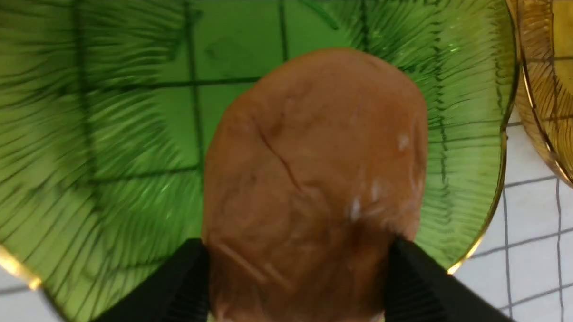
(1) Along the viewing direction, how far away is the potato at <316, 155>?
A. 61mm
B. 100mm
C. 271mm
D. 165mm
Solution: B.
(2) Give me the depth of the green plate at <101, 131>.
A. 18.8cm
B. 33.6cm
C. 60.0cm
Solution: A.
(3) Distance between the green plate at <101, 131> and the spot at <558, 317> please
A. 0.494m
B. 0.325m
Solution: B.
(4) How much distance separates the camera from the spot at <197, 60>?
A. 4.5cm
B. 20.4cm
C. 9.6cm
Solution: B.
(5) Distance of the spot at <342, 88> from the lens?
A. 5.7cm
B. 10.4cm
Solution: B.
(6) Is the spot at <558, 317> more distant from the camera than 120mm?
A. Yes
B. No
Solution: A.
